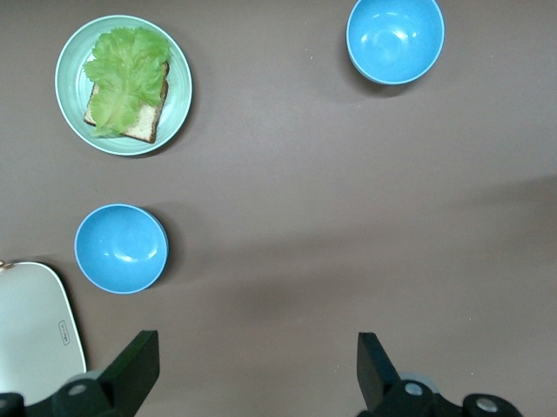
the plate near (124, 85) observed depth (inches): 18.8
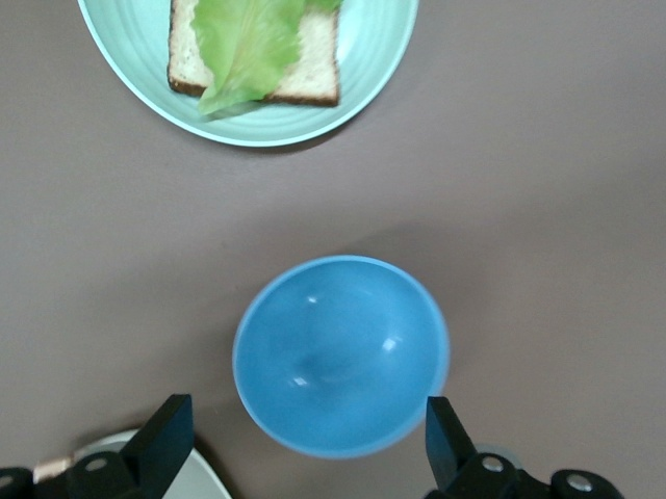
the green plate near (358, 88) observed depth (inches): 10.2
